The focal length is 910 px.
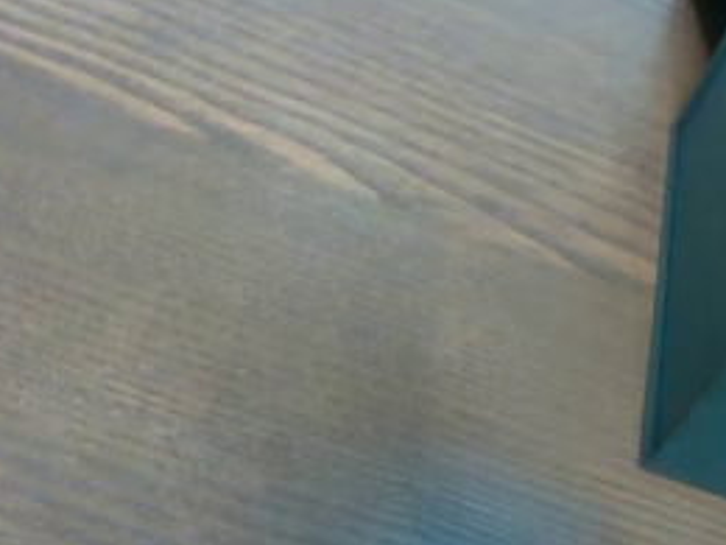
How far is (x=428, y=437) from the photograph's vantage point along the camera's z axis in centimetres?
25.1

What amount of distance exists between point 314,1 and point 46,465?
0.733 ft

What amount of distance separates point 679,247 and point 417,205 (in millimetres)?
93

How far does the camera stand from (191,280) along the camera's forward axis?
0.272 metres

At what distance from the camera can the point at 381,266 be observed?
290 mm

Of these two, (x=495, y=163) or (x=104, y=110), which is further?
(x=495, y=163)

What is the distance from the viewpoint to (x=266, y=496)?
0.231 metres

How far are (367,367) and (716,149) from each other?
0.149 metres

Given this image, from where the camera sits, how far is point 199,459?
23.5 cm

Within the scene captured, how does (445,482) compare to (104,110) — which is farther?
(104,110)

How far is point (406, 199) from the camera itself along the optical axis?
0.313 meters

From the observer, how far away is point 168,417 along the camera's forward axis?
24.1 centimetres

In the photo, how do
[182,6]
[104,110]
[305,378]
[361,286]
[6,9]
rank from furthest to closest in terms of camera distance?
[182,6] > [6,9] > [104,110] > [361,286] > [305,378]

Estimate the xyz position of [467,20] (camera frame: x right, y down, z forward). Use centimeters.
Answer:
(4.6, -10.7, 39.5)

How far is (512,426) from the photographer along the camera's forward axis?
259 mm

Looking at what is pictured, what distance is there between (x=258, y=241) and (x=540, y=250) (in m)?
0.096

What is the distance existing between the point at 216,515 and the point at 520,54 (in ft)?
0.805

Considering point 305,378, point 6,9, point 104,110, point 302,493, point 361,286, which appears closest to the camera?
point 302,493

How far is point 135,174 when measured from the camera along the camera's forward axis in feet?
0.968

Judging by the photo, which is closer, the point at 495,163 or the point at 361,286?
the point at 361,286

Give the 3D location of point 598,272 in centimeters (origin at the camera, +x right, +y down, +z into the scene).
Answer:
(8.3, 0.0, 31.0)

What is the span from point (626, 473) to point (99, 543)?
14.3cm

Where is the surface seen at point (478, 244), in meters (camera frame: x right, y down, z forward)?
(0.040, -0.009, 0.306)
